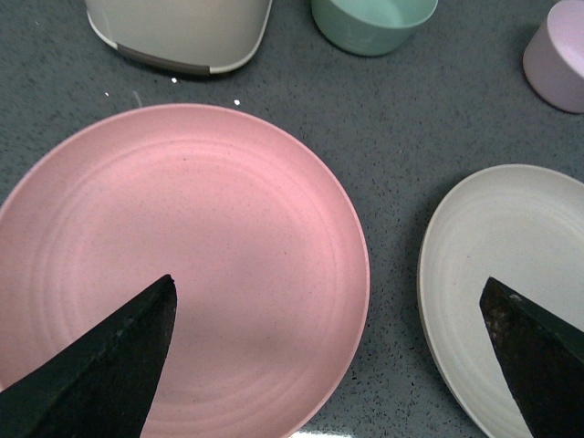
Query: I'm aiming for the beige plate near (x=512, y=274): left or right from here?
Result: Right!
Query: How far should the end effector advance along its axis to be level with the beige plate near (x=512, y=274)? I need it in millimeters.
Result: 145 millimeters.
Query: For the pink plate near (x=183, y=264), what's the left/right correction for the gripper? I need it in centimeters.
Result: Probably 8.1 centimeters to the left.
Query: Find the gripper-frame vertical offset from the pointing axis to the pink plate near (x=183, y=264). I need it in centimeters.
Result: The up/down offset of the pink plate near (x=183, y=264) from the tool axis, in gripper coordinates, is 7.5 centimeters down.
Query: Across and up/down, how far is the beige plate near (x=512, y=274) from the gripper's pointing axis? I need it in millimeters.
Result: Shift 162 millimeters to the right and 107 millimeters down.
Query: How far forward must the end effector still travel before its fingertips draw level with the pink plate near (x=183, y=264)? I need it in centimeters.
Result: Close to 11.5 centimeters.
